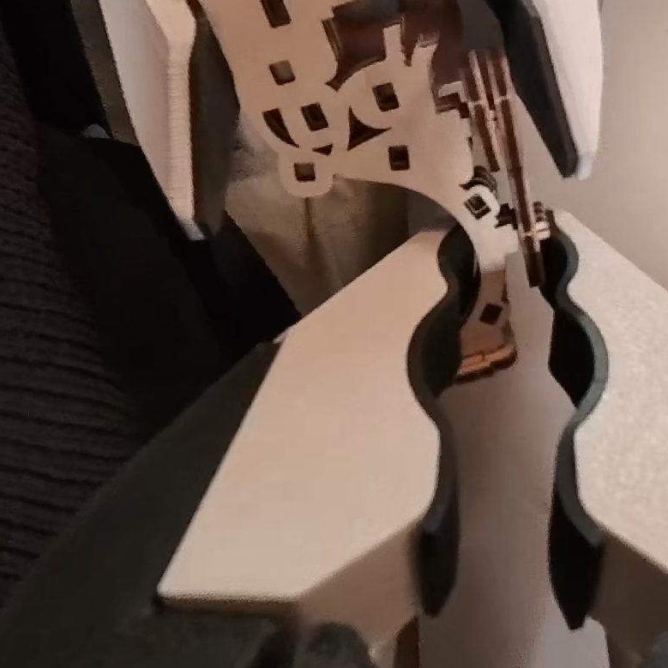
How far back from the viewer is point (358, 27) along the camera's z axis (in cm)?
10.4

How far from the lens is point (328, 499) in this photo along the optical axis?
7.7 centimetres

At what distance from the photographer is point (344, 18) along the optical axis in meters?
0.10

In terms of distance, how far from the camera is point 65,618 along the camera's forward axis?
73 mm

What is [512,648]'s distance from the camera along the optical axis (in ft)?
0.59

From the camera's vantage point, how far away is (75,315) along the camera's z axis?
8.36 inches

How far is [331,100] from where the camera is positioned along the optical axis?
0.11 m

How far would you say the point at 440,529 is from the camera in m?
0.07
